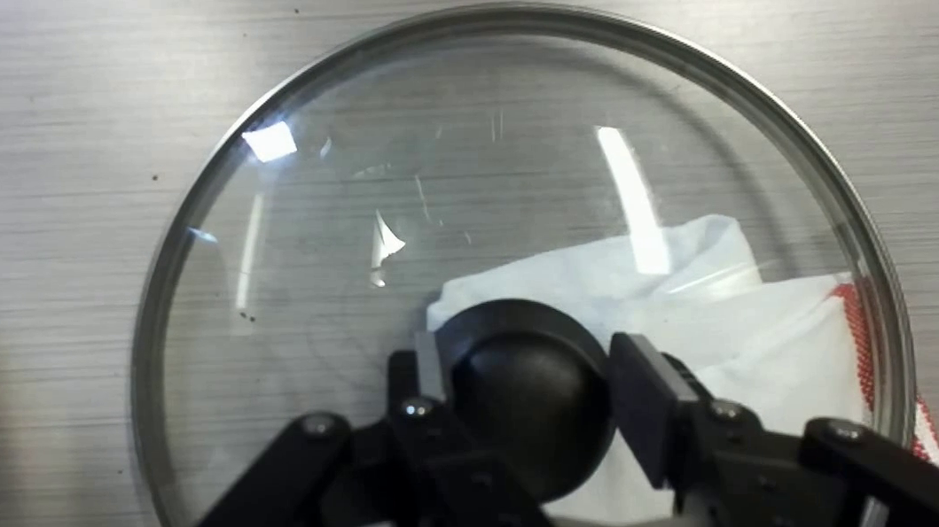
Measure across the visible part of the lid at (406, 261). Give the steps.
Actual size ~ 24.3 cm
Opposite edges: (145, 296), (860, 202)
Apparent size = sqrt((860 - 145)**2 + (296 - 202)**2) = 721 px
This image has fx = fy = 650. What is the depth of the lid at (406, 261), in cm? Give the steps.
Depth = focal length * actual size / apparent size = 650 * 24.3 / 721 = 21.9 cm
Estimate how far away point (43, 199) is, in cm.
23.0
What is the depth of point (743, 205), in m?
0.23
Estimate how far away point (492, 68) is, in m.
0.23
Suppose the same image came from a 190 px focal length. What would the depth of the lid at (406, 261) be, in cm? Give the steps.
Depth = focal length * actual size / apparent size = 190 * 24.3 / 721 = 6.4 cm
